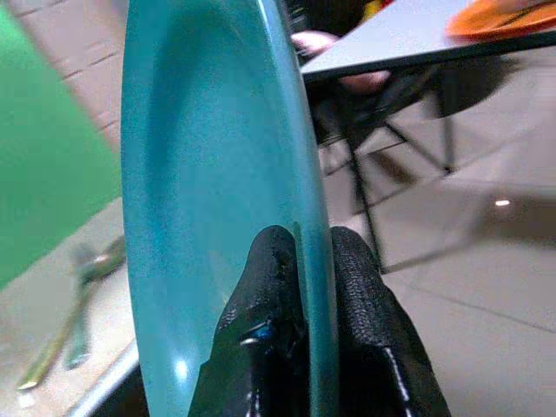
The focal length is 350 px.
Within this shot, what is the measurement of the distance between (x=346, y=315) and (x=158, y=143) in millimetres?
147

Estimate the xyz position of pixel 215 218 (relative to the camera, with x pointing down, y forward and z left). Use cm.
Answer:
(0.6, 15.6, 2.8)

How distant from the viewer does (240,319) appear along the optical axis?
64 mm

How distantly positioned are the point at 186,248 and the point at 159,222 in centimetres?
2.4

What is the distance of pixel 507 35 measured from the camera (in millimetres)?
471

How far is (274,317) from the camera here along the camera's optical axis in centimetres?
6.2

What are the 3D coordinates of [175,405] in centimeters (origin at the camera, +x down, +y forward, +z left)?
(10.5, 18.3, 5.4)

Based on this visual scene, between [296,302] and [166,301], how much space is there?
155 millimetres

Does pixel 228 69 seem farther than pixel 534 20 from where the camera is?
No

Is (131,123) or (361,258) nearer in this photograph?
(361,258)

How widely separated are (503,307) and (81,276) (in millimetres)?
919

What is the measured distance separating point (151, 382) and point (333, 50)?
0.78 meters

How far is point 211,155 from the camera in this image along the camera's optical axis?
142 mm

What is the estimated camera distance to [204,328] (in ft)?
0.60

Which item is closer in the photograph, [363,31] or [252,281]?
[252,281]

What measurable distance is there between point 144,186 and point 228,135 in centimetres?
9.1

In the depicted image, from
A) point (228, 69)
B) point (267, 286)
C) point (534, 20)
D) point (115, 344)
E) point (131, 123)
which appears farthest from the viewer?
point (534, 20)

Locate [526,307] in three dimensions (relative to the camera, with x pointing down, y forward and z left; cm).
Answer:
(24.9, 84.4, -59.6)

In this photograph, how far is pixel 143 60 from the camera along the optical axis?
0.15 metres

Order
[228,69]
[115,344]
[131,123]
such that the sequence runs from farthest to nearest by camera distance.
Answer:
[115,344] → [131,123] → [228,69]

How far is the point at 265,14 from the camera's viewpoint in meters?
0.06

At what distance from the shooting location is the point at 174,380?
0.19m

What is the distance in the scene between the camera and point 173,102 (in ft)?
0.52
